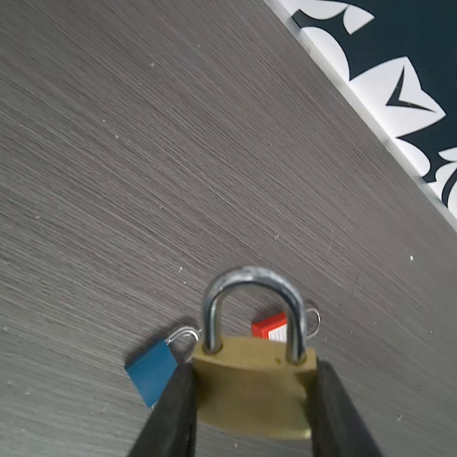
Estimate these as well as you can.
### Coming at the blue padlock at [150, 369] from the side opposite the steel shackle at [241, 276]: is that the left or right in the camera image?
left

### Sorting items by how far they are from the camera, closest first, does the blue padlock at [150, 369] come after the steel shackle at [241, 276]?
yes

### Suppose we store range-from-camera for the blue padlock at [150, 369] and the steel shackle at [241, 276]. Which gets the minimum of the two ranges, the steel shackle at [241, 276] or the blue padlock at [150, 369]?
the steel shackle

### Of the steel shackle at [241, 276] and the blue padlock at [150, 369], how many sit further left in the photo than the blue padlock at [150, 369]: none or one?
none

